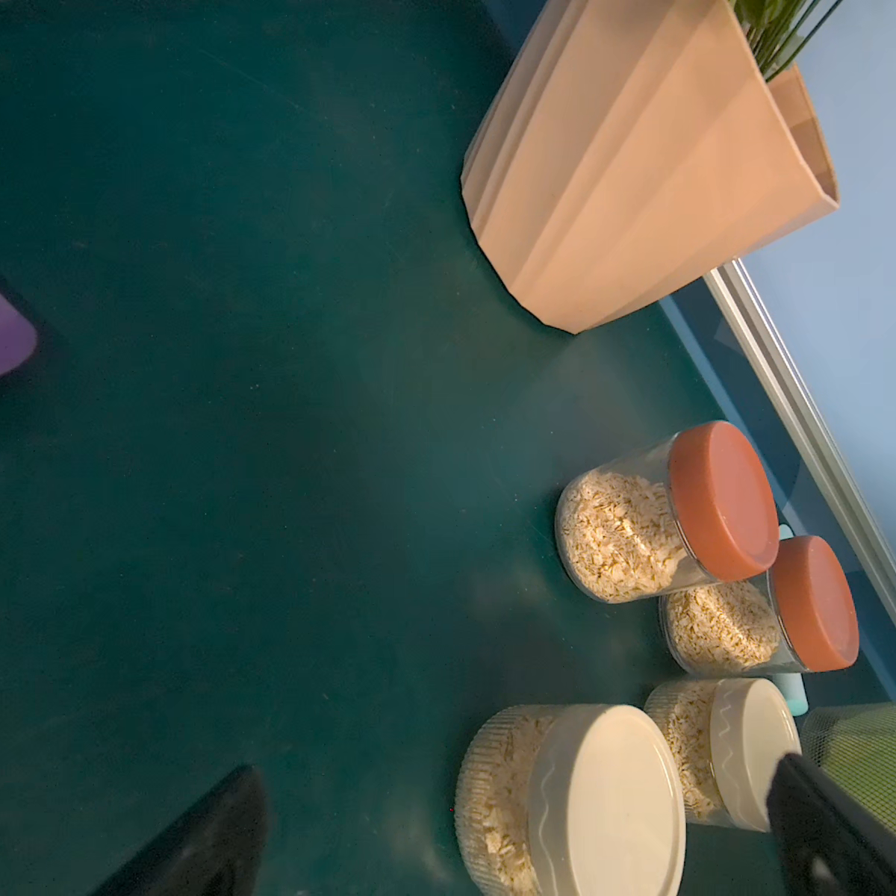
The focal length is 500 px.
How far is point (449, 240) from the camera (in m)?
0.320
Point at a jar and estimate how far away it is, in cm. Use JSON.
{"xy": [667, 520], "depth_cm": 25.7}
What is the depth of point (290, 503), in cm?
21.1
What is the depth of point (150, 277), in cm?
19.7
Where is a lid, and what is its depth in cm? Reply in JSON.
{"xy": [607, 797], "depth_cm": 18.3}
